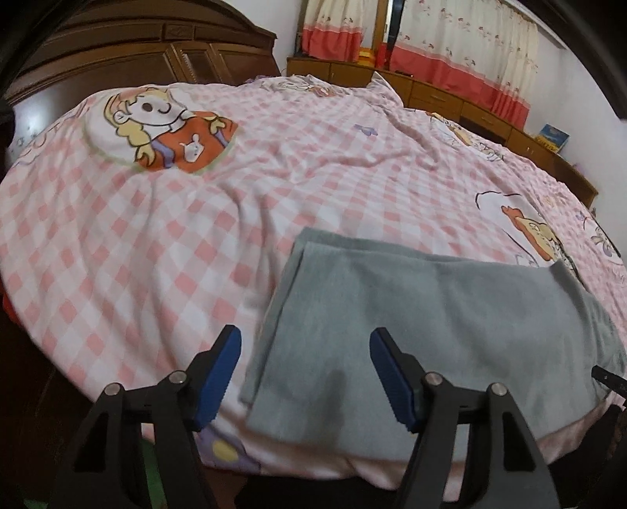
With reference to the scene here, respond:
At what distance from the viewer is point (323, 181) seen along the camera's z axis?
0.28m

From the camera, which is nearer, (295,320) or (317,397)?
(317,397)

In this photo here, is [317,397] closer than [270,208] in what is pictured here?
Yes

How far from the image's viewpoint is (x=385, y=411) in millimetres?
122

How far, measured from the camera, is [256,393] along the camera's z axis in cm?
12.5

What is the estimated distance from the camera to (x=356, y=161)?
0.35 metres

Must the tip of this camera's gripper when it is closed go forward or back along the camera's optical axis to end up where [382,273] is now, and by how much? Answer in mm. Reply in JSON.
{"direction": "forward", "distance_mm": 35}

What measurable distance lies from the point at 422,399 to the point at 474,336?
11.6cm

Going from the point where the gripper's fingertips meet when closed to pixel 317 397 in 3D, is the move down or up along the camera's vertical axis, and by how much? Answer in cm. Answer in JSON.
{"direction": "down", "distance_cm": 4.1}

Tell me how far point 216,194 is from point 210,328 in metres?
0.14

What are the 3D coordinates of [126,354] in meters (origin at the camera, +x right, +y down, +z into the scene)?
(-0.139, 0.068, 0.142)

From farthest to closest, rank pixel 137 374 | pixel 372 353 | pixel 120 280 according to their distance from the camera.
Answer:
pixel 120 280
pixel 137 374
pixel 372 353

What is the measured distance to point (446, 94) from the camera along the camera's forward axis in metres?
1.46

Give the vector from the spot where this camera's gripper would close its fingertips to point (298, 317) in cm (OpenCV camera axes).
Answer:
(-0.3, -0.4, 1.7)

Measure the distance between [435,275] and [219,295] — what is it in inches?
6.48

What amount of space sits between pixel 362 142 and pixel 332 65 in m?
1.98

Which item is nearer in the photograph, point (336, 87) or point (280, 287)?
point (280, 287)

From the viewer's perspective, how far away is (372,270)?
6.54 inches

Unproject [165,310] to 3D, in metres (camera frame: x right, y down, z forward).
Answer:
(-0.091, 0.028, 0.139)

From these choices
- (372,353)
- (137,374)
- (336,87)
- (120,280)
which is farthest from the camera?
(336,87)

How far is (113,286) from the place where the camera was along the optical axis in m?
0.16

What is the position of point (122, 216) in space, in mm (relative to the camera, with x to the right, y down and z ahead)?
(-176, -49, 181)

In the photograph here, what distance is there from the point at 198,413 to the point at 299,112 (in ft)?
1.74

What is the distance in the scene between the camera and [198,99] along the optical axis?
0.36m

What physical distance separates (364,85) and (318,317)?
2.29 m

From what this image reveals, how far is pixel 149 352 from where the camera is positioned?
13.9cm

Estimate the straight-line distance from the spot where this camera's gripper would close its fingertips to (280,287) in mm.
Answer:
35
